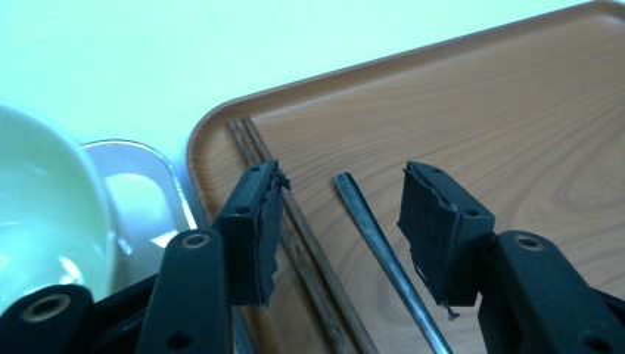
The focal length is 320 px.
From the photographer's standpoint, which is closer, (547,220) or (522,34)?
(547,220)

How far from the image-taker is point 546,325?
0.162ft

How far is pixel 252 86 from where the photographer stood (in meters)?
0.192

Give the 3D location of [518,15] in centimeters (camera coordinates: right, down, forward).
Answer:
(17.1, -13.5, 26.4)

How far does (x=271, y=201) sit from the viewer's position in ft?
0.296

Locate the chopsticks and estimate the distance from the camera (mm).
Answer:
(295, 221), 150 mm

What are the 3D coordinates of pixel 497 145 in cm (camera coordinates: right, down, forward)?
(11.0, -1.9, 18.9)

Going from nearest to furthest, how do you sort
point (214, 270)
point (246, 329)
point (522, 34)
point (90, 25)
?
point (214, 270) → point (246, 329) → point (90, 25) → point (522, 34)

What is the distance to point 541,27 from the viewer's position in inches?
9.82

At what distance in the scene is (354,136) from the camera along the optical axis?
17.9 cm

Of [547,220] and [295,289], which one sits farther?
[547,220]

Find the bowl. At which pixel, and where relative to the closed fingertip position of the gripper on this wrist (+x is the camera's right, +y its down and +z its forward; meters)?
(46, 221), offset (-0.112, 0.010, 0.009)

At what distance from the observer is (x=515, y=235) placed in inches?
2.80

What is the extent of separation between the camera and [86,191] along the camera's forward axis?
0.098 meters

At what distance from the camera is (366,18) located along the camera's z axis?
236mm

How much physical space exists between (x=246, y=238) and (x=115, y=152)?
104 millimetres

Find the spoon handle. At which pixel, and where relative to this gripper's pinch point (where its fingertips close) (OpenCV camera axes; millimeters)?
[376, 241], offset (20, 23, 37)

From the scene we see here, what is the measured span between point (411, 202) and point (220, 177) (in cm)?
9.6

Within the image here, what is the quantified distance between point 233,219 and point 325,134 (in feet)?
0.363

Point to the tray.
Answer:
(478, 111)

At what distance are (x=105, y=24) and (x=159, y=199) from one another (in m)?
0.133
